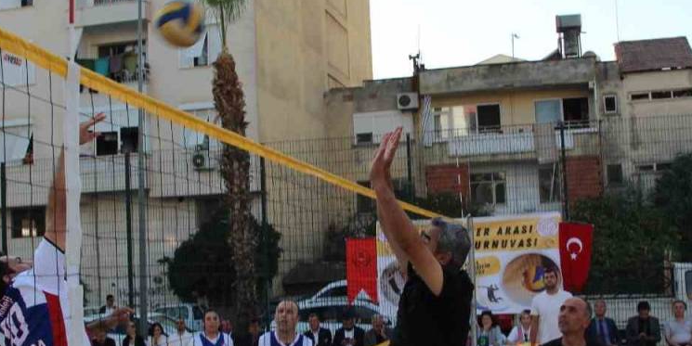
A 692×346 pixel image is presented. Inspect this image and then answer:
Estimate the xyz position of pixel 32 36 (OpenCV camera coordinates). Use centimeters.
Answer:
(-1000, -436, 3144)

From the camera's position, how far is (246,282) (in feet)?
52.1

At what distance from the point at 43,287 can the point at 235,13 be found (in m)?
23.1

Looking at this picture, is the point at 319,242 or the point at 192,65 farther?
the point at 192,65

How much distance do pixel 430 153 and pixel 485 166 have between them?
7.31 ft

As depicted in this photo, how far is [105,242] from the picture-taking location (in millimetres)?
15013

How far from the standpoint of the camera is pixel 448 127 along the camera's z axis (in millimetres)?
33288

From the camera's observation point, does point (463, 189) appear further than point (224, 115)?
Yes

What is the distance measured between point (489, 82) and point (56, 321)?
29.3 meters

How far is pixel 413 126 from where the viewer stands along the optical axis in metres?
33.4

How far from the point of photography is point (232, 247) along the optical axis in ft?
53.5

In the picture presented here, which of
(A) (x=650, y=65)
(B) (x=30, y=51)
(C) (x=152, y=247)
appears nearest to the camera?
(B) (x=30, y=51)

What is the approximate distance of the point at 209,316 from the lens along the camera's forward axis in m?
9.23

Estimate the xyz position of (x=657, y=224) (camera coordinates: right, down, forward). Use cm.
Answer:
(752, 126, 2377)

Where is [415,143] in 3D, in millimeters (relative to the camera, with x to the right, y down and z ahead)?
(2107, -898, 29758)

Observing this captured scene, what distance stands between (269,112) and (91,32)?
6.32 metres

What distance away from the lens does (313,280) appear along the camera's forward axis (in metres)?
15.5

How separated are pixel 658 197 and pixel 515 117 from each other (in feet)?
23.6

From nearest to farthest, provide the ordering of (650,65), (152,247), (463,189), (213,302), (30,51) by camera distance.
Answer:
(30,51), (213,302), (152,247), (463,189), (650,65)

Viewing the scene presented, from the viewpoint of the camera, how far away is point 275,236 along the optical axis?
1665 centimetres

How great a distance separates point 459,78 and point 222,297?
1809cm

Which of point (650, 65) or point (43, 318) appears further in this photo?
point (650, 65)

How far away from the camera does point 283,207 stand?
62.1 ft
